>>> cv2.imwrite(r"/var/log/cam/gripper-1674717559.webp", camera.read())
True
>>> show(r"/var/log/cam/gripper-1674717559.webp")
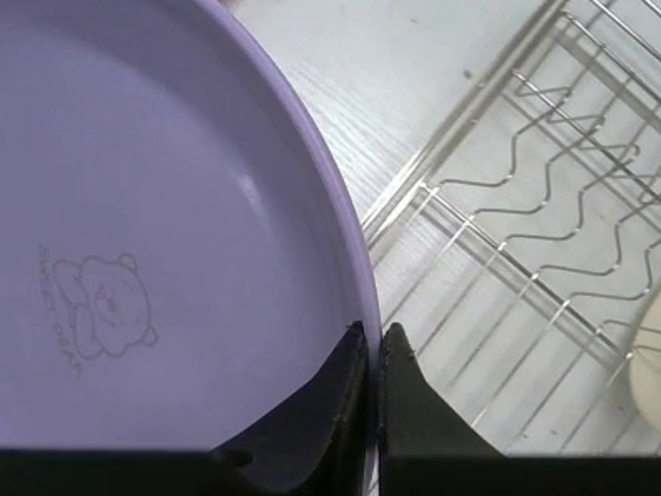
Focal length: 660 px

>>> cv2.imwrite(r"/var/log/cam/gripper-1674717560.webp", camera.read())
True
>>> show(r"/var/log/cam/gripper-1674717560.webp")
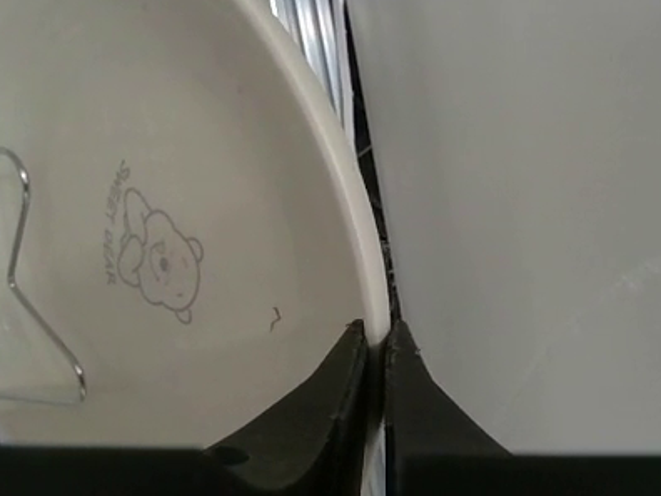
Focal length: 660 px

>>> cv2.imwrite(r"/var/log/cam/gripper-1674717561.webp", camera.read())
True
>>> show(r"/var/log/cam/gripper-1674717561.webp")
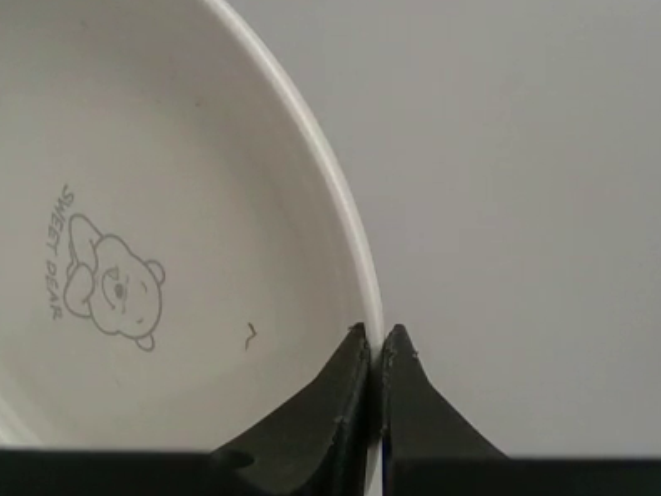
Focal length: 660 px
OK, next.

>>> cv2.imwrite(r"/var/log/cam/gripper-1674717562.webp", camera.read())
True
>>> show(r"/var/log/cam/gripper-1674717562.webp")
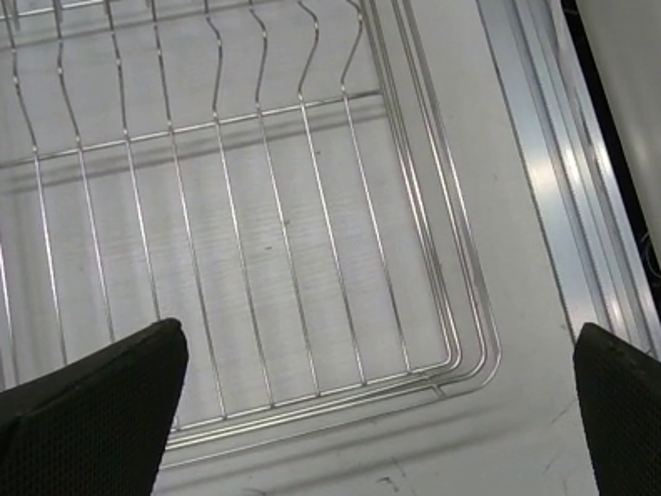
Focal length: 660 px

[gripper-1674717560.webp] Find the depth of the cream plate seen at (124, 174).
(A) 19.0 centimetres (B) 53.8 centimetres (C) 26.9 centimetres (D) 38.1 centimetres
A
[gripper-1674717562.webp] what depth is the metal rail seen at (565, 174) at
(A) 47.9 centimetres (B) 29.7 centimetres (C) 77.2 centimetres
A
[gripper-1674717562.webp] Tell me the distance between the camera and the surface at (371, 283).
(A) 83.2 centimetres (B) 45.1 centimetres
B
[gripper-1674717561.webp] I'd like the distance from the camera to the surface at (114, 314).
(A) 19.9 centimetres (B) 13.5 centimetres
A
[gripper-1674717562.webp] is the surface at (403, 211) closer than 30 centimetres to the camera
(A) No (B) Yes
A
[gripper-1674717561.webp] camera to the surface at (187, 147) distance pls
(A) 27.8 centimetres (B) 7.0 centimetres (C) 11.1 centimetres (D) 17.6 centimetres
D
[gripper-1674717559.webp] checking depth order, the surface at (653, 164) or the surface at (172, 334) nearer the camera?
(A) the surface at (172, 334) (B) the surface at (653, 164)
A
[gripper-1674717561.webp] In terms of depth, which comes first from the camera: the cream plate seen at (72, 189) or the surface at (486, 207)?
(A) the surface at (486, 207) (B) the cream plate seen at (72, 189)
B
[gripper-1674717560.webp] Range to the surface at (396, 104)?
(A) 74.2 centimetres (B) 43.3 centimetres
B
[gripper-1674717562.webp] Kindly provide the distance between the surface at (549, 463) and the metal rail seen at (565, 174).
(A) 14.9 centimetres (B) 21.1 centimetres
B
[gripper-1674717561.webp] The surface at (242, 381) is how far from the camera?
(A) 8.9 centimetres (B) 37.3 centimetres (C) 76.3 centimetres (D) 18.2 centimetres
D
